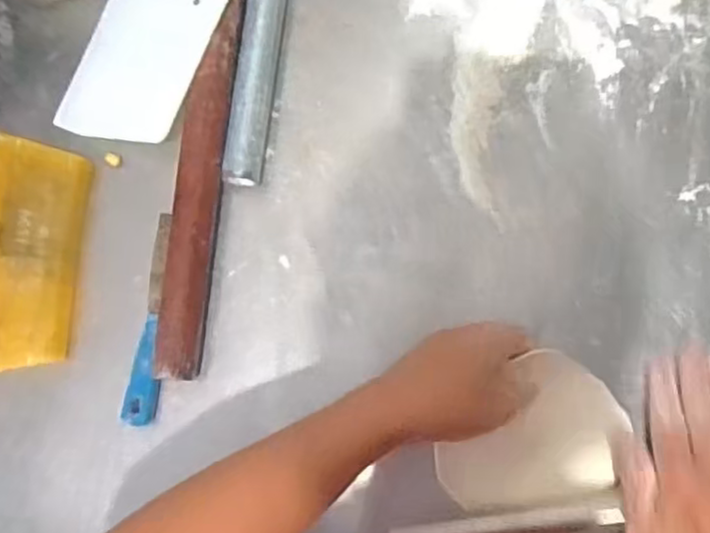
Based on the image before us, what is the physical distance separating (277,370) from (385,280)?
3.83 inches

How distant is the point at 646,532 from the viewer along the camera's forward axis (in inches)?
15.40

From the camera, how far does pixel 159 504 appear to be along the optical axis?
32.4 centimetres

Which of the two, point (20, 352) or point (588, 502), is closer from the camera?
point (588, 502)

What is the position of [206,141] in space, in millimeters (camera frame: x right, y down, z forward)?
(-102, -85, 475)

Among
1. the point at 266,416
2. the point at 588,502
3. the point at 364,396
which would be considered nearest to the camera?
the point at 364,396

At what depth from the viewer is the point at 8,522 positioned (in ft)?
1.55

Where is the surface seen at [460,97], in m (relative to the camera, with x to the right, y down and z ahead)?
(0.074, -0.118, 0.482)

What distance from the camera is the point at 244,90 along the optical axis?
1.579 feet

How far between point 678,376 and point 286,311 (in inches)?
10.43

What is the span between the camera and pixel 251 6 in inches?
19.28

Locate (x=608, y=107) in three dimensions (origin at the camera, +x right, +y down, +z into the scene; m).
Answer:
(0.177, -0.110, 0.475)

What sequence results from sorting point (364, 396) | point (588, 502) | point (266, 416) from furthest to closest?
point (266, 416) > point (588, 502) > point (364, 396)

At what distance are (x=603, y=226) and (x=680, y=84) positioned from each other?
0.11 metres

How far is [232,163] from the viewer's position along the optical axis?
1.565 feet

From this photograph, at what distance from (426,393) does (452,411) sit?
18 millimetres

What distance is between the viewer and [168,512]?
32.2 centimetres

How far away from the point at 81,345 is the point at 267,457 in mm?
212

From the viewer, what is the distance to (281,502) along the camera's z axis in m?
0.33

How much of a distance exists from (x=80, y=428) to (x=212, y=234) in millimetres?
165

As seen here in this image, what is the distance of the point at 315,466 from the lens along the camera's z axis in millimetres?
341

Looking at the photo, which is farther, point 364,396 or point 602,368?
point 602,368
